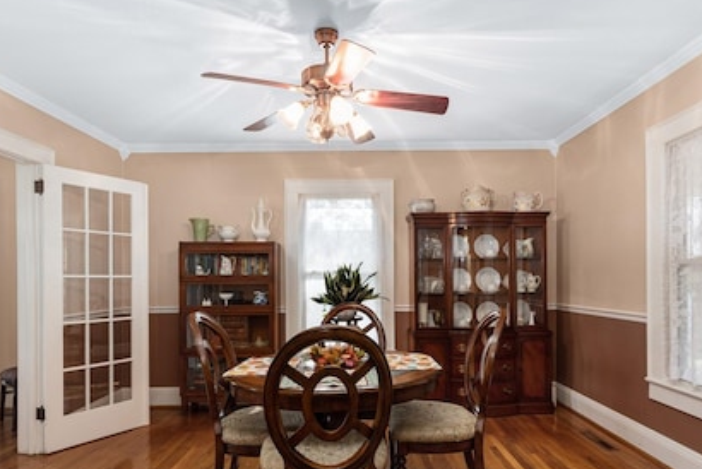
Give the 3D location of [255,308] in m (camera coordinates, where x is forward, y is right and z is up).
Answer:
(4.62, -0.85, -0.68)

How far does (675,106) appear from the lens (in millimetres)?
3212

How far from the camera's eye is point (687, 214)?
309cm

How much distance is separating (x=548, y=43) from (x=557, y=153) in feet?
7.17

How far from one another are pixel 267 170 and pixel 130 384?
2289mm

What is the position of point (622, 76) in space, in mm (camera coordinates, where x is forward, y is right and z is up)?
(3484, 1801, 1033)

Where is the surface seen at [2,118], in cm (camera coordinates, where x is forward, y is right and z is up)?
(352, -227, 73)

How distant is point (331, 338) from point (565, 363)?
3614mm

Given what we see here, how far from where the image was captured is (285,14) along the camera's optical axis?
2689 millimetres

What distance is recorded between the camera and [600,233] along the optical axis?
412 cm

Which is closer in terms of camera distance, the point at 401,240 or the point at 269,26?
the point at 269,26

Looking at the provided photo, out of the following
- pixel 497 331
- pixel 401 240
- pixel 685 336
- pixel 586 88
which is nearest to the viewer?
pixel 497 331

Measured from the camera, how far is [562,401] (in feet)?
15.3

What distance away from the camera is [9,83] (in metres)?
3.55

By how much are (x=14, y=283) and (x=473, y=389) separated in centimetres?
450

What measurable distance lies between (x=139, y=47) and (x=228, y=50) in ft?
1.62

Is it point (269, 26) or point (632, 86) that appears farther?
point (632, 86)

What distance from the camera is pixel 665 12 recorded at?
269 cm

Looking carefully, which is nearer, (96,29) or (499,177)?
(96,29)

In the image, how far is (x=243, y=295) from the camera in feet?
15.7

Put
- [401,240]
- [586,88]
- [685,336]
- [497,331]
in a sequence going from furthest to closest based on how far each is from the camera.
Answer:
1. [401,240]
2. [586,88]
3. [685,336]
4. [497,331]

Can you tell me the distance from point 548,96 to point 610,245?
1229 mm

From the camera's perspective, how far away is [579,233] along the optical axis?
451 cm
